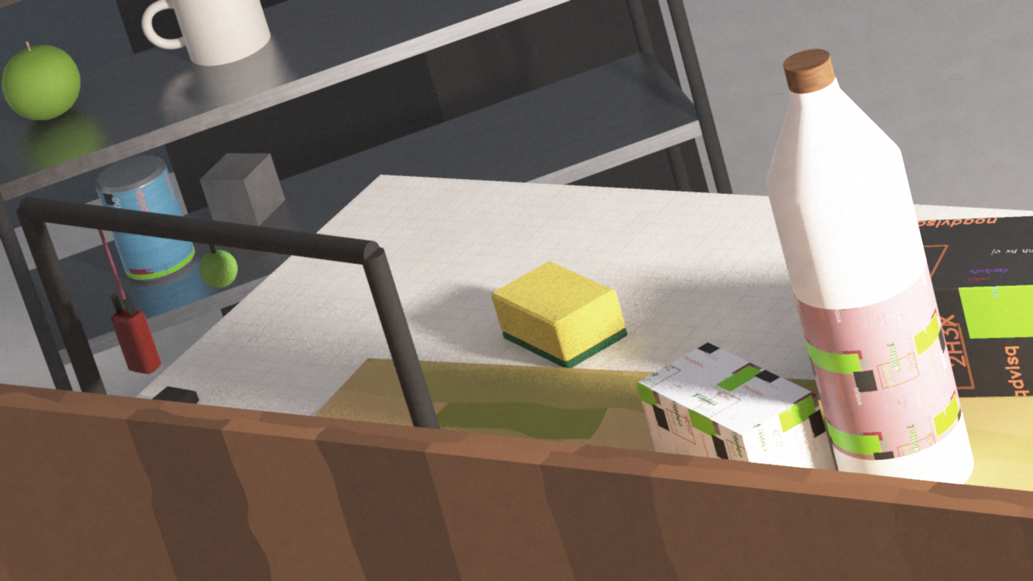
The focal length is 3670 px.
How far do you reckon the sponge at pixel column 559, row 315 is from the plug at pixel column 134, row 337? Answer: Looks like 0.31m.
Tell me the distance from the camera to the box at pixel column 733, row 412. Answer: Approximately 2.41m.
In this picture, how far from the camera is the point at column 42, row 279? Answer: Roughly 2.67m.
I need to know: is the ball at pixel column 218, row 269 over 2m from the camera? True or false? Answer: True.
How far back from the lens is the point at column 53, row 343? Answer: 3.64m or so.
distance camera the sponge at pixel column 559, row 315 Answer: Its depth is about 2.68m.
